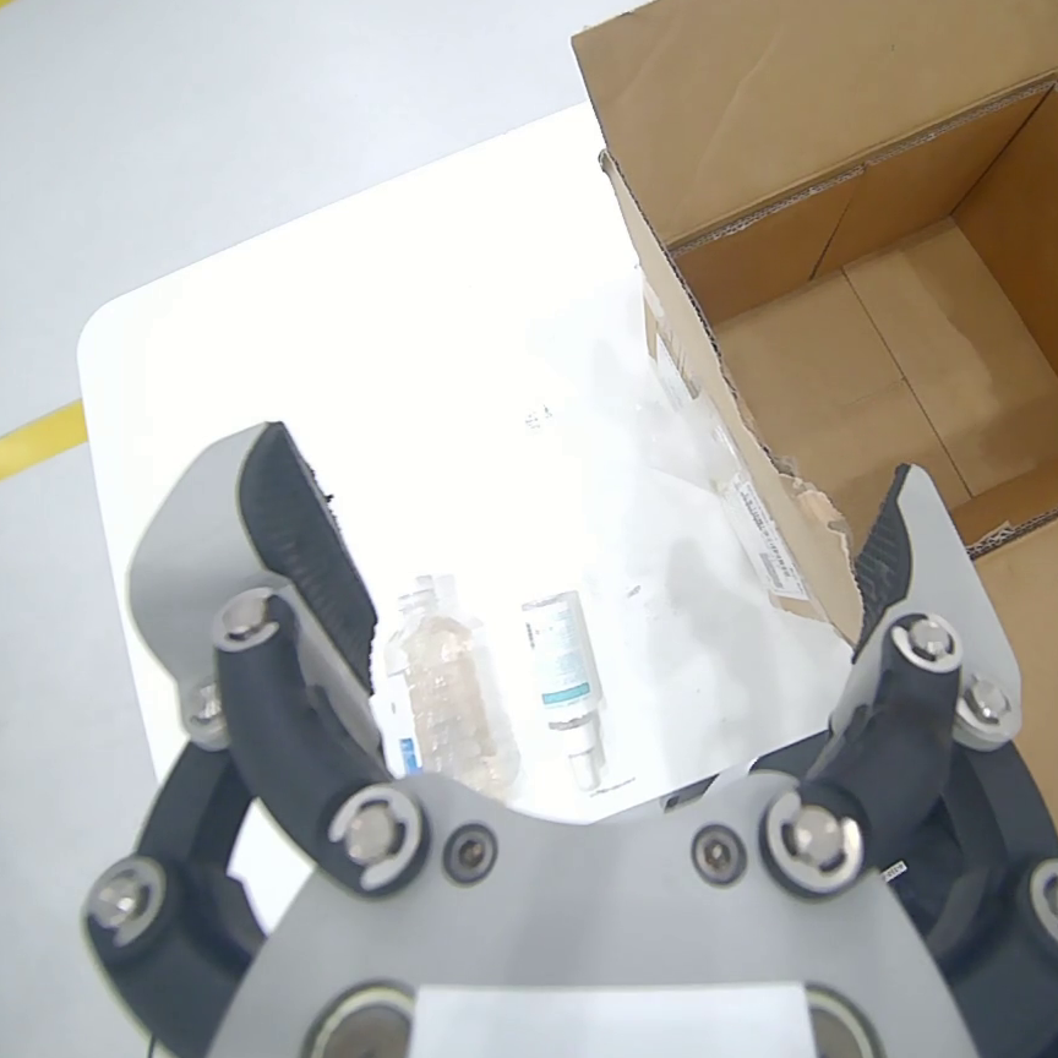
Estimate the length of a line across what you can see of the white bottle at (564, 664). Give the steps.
Physical size ≈ 14.5 cm
Opposite edges: (549, 596), (592, 791)
Size in the image = √((592 − 549)² + (791 − 596)²) = 200 px
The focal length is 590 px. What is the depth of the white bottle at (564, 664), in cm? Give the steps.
Depth = focal length × physical size ÷ size in the image = 590 × 14.5 ÷ 200 = 42.8 cm
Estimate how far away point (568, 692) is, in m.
0.428
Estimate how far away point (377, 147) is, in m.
1.192
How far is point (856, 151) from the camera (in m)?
0.352
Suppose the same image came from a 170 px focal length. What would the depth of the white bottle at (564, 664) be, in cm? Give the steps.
Depth = focal length × physical size ÷ size in the image = 170 × 14.5 ÷ 200 = 12.3 cm
